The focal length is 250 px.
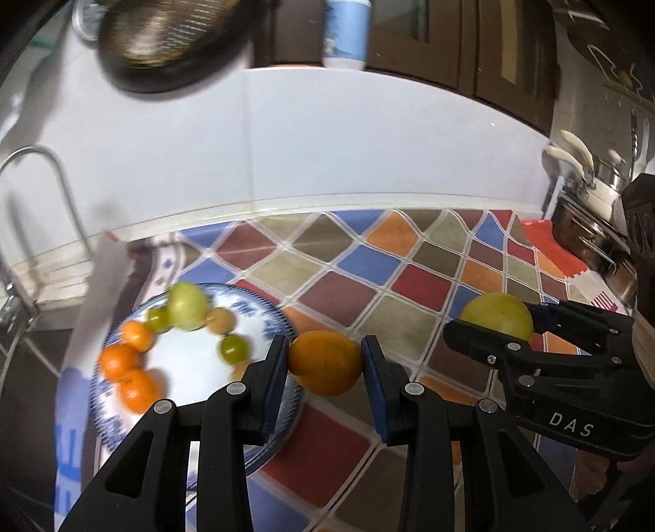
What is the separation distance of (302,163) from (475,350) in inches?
11.82

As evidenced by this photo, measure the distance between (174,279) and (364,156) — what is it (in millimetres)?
313

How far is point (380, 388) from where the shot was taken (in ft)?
0.26

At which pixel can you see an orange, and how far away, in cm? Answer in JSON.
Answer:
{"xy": [325, 361], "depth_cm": 10.3}

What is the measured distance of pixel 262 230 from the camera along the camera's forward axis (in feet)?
1.08

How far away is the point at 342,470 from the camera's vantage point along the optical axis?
141mm

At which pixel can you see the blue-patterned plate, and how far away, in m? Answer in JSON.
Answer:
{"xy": [262, 305], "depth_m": 0.248}

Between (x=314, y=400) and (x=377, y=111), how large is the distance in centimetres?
35.1

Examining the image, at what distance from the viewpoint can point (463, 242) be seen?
38.7cm

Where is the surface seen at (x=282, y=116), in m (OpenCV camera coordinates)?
(-0.052, -0.203, 0.265)

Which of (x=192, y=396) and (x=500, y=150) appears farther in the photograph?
(x=500, y=150)

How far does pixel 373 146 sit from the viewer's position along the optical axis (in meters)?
0.32

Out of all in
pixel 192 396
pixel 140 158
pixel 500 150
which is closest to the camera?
pixel 192 396

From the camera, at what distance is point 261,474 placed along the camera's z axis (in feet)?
0.44

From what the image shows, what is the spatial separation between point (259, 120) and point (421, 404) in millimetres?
326

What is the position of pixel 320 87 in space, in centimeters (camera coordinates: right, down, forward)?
(-0.4, -23.9, 24.9)

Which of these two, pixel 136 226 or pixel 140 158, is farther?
pixel 136 226

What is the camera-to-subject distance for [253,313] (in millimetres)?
243

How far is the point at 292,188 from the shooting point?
1.102 feet
